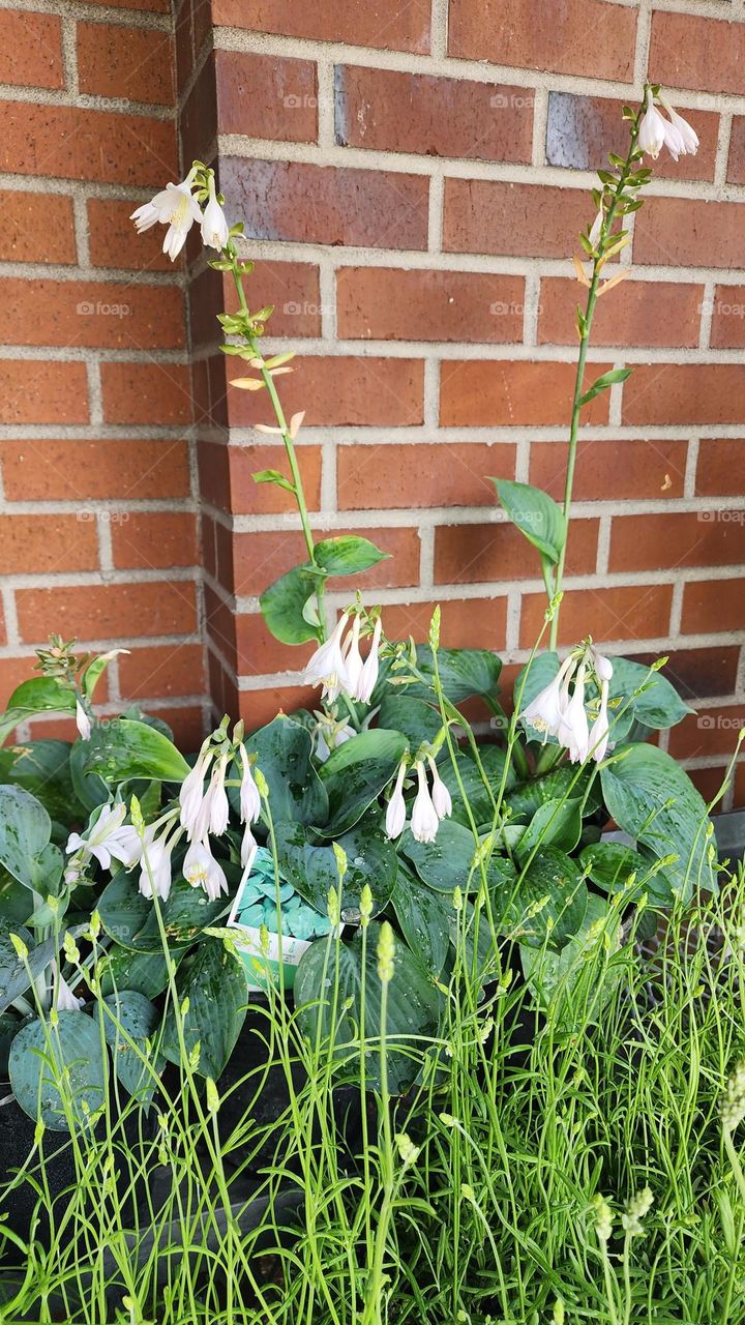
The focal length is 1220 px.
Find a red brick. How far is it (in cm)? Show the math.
Location: (326, 204)
Opposite edges: (222, 188), (427, 215)
Apparent size = sqrt((427 - 222)**2 + (215 - 188)**2) = 207 px
Physical size ~ 19.3 cm
Depth = focal length * physical size / apparent size = 1220 * 19.3 / 207 = 113.7 cm
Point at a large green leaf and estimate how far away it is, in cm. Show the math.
Location: (349, 999)
Opposite edges: (306, 951), (422, 1055)
Apparent size = sqrt((422 - 306)**2 + (1055 - 951)**2) = 156 px
Physical size ~ 12.3 cm
Depth = focal length * physical size / apparent size = 1220 * 12.3 / 156 = 96.2 cm
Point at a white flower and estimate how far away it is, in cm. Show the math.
Location: (575, 723)
Opposite edges: (574, 762), (583, 663)
Apparent size = sqrt((583 - 574)**2 + (762 - 663)**2) = 99 px
Physical size ~ 7.9 cm
Depth = focal length * physical size / apparent size = 1220 * 7.9 / 99 = 97.4 cm
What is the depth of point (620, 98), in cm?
122.7
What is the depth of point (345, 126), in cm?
113.4
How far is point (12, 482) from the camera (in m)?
1.28
